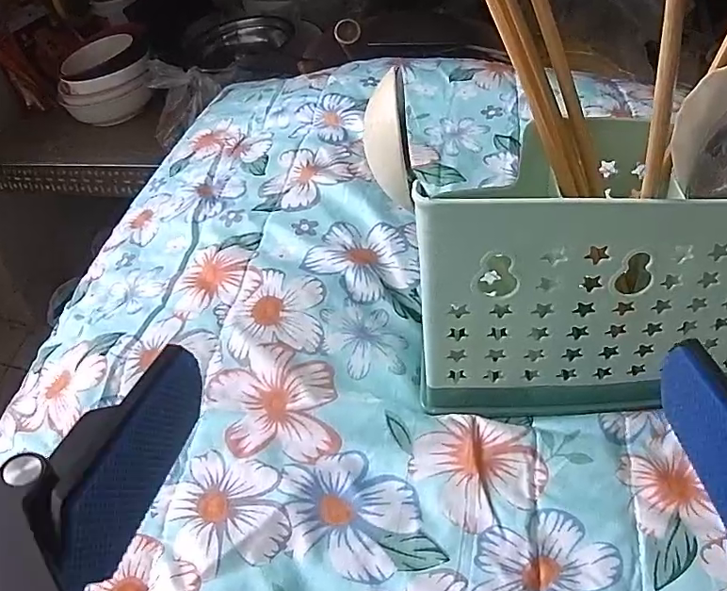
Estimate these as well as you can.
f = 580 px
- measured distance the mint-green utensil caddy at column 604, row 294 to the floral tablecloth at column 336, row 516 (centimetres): 16
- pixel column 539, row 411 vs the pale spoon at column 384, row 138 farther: pixel column 539, row 411
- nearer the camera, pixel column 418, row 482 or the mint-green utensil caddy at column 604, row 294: mint-green utensil caddy at column 604, row 294
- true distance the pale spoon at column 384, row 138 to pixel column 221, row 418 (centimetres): 18
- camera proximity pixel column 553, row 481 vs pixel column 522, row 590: pixel column 522, row 590
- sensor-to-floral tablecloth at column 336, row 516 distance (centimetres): 27
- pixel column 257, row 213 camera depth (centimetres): 41
